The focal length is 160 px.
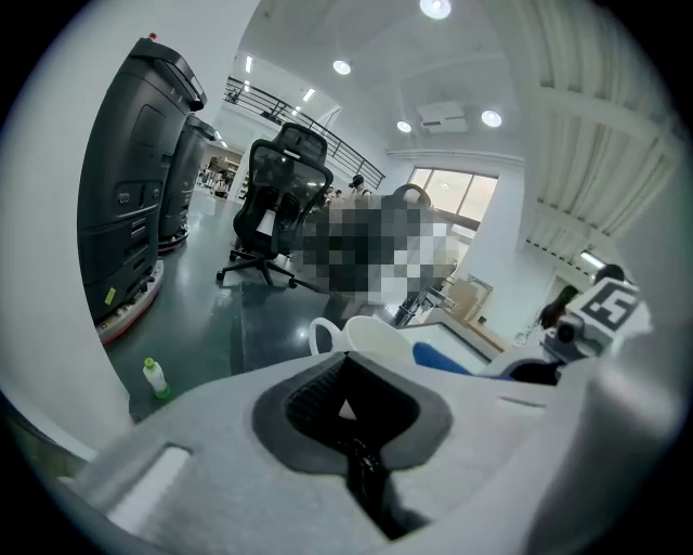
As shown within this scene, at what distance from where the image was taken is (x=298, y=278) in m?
1.656

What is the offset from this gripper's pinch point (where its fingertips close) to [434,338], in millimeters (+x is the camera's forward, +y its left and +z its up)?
(345, -268, -145)

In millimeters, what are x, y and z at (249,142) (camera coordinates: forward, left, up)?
(3660, 2883, 3966)

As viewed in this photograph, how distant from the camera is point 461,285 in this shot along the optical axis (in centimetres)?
375.0

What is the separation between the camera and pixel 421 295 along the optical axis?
496mm

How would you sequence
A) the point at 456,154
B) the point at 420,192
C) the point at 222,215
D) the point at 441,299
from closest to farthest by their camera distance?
1. the point at 441,299
2. the point at 420,192
3. the point at 222,215
4. the point at 456,154

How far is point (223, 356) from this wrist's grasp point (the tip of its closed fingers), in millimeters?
799

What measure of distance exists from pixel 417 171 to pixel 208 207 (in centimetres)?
689.9

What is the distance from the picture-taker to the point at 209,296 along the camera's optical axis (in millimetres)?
833

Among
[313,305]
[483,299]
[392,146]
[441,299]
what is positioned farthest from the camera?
[392,146]

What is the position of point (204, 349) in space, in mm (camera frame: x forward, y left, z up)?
(557, 635, -333)

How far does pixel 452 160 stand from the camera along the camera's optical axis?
4385 mm

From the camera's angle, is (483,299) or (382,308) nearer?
(382,308)

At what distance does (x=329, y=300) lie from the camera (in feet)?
1.120

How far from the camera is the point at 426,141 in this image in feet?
15.354

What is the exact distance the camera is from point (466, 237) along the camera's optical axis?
13.774 ft

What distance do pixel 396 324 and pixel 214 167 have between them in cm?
737.3

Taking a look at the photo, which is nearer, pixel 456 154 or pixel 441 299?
pixel 441 299

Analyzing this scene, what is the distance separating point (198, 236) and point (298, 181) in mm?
1406

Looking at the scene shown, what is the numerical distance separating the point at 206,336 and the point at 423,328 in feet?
3.066

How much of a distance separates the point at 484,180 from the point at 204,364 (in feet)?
22.336

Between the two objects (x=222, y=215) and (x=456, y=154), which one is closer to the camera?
(x=222, y=215)

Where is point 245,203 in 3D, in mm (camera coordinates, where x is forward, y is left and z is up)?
(932, 667, 476)

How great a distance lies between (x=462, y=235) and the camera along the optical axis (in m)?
4.266

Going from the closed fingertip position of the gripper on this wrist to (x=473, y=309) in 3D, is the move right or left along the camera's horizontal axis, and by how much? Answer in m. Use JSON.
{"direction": "right", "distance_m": 3.180}

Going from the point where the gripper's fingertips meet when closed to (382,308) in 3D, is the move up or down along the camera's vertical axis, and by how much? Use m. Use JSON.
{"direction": "down", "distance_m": 0.043}

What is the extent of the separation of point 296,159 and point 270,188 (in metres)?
0.242
